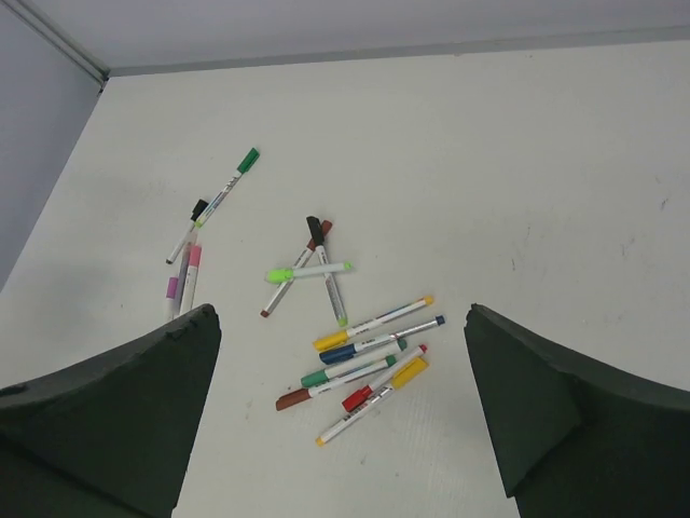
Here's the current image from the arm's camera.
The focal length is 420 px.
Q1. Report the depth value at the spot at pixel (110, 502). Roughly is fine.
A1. Looks like 8 cm.

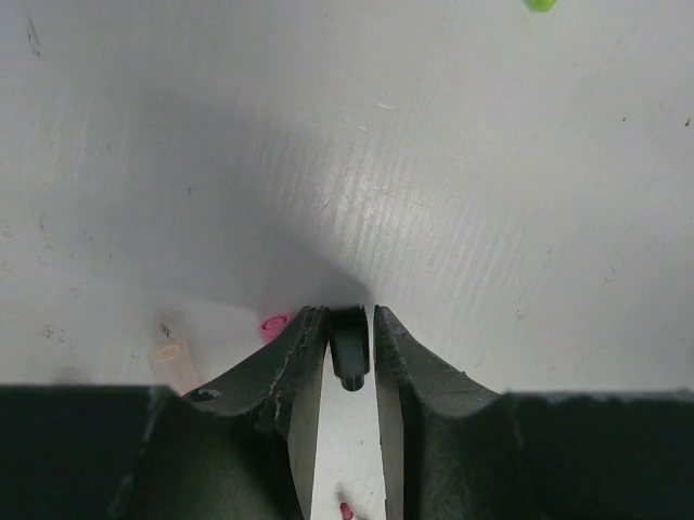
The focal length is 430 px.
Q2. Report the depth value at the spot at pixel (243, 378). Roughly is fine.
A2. Looks like 8 cm.

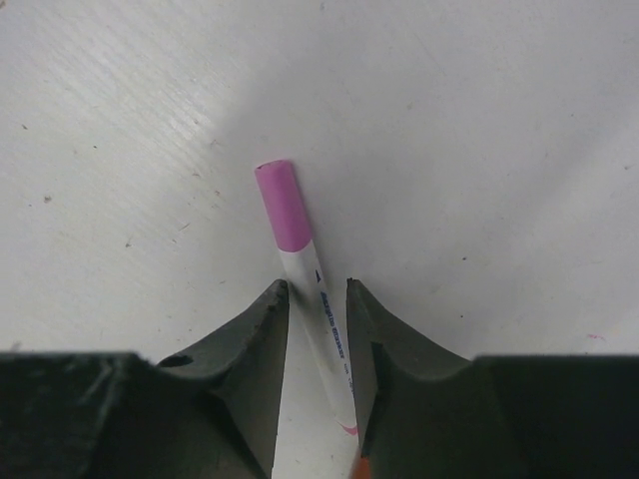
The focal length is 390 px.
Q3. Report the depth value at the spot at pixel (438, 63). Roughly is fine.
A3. Looks like 13 cm.

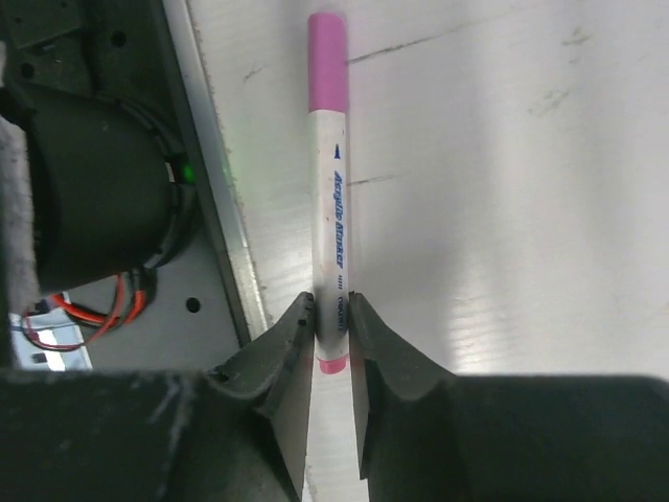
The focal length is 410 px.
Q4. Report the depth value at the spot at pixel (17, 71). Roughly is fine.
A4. Looks like 15 cm.

